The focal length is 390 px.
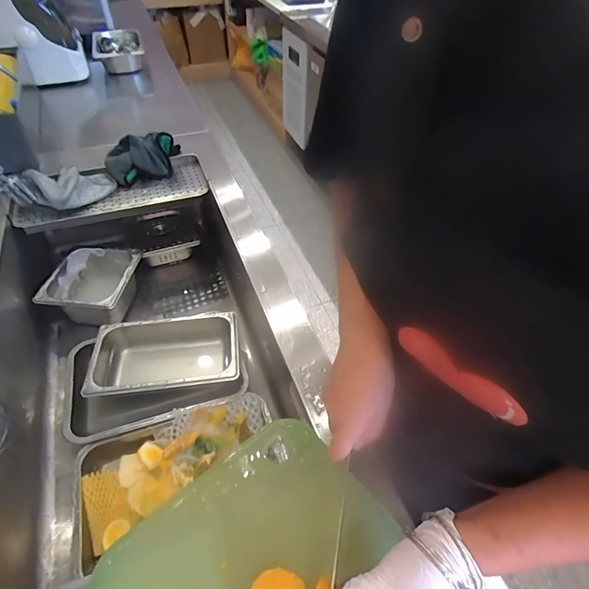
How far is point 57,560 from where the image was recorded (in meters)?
0.548

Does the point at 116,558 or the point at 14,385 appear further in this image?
the point at 14,385

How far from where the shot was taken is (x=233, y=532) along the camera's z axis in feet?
1.288

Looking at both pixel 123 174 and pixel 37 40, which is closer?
pixel 123 174

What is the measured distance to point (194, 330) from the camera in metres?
0.742

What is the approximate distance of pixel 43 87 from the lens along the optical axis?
1.177 m

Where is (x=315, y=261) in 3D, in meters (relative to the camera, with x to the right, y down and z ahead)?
(0.103, -0.159, 1.858)

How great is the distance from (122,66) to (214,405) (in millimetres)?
1296

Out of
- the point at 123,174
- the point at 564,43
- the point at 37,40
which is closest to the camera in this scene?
the point at 564,43

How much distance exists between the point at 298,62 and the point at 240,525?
2.258 meters

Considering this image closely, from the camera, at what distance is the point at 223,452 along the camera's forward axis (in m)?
0.598

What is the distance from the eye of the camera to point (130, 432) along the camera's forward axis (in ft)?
2.024

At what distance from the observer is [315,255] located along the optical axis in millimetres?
1873

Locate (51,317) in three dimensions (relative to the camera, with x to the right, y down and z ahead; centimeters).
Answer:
(-48.4, 4.7, 77.7)

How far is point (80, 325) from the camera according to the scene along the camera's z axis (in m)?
0.792

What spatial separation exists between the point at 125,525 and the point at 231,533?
232 millimetres

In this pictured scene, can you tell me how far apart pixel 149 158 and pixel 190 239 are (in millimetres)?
196

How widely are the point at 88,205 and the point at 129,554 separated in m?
0.640

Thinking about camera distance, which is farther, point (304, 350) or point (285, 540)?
point (304, 350)

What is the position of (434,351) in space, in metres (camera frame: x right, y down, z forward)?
(0.098, 0.040, 0.273)

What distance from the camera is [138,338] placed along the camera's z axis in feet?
2.391

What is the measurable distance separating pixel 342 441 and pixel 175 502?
0.605 ft

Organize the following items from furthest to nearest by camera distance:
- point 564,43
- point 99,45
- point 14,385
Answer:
point 99,45, point 14,385, point 564,43
